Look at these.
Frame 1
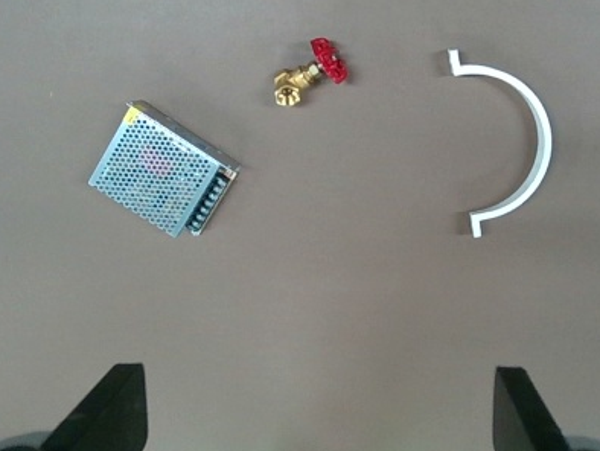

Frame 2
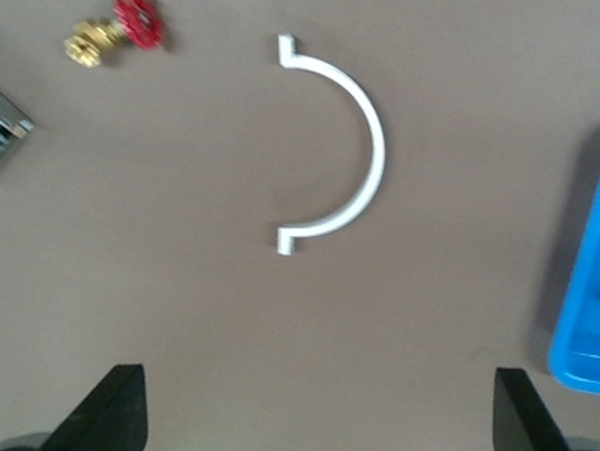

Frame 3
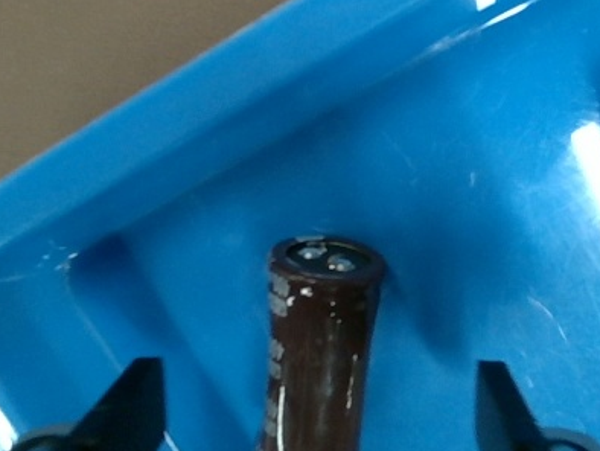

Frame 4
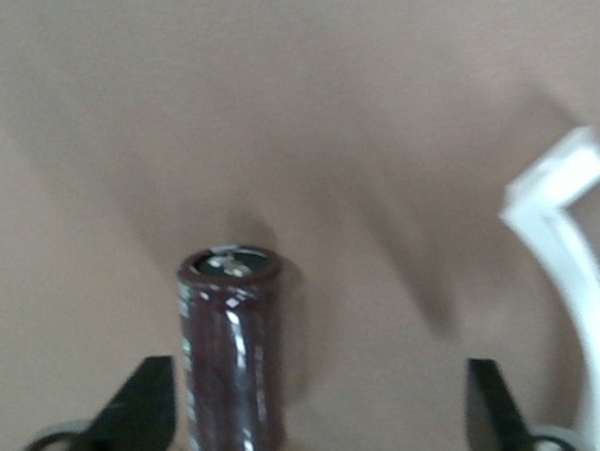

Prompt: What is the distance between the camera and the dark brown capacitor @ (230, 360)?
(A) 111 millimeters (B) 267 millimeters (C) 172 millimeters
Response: C

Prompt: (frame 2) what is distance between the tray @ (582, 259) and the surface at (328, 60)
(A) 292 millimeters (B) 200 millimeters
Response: A

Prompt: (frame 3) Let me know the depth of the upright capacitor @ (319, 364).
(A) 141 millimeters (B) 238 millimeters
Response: A

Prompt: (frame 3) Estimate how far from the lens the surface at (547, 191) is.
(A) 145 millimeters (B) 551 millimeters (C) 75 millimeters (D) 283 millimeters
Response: A

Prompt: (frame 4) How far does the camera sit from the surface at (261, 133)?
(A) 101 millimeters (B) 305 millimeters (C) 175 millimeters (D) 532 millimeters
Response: C

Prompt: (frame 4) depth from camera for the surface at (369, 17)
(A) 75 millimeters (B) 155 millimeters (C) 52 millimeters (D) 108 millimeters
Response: B

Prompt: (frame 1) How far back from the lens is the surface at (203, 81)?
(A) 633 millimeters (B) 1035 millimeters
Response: A

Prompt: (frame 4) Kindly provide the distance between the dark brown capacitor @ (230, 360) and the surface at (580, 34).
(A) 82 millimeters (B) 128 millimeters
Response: B

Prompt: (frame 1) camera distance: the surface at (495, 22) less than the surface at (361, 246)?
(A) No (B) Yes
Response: B

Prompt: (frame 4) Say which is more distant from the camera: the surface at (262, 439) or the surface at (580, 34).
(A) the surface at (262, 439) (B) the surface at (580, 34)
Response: A

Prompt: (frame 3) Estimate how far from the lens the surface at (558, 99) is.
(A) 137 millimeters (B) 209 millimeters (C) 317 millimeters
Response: A

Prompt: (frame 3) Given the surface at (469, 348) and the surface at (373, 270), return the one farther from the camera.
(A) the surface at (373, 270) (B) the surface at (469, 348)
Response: B

